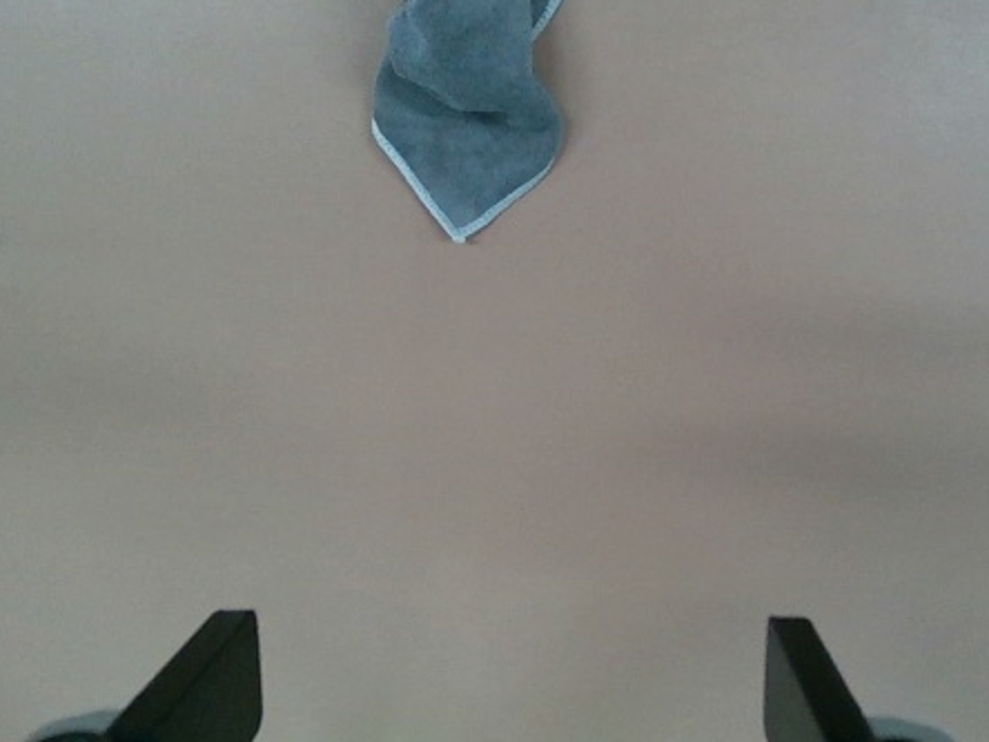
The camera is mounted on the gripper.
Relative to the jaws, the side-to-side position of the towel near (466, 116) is 2.2 inches to the left.
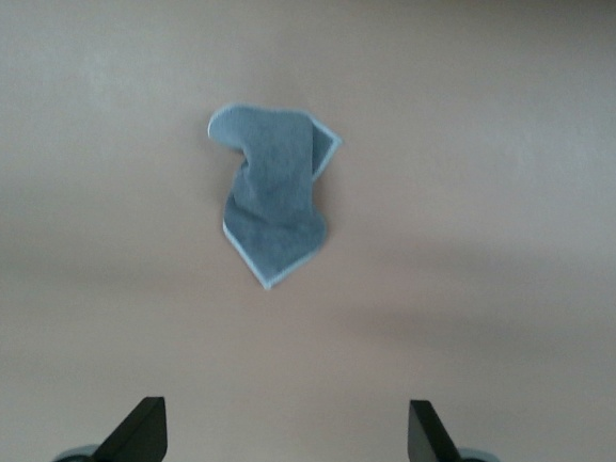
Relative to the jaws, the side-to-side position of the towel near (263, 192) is 1.6 inches to the left.
